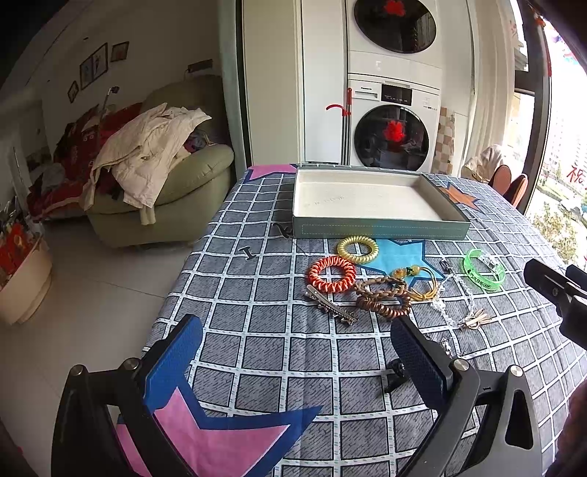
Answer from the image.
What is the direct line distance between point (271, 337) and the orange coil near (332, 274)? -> roughly 105 mm
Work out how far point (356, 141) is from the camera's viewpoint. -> roughly 1247 mm
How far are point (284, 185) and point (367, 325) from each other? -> roughly 359 mm
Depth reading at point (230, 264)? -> roughly 290 mm
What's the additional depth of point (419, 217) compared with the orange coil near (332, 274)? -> roughly 93 mm
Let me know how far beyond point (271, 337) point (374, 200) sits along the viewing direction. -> roughly 202 mm
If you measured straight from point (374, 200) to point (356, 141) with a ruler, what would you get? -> roughly 1043 mm
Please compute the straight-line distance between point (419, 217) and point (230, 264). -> roughly 324 mm
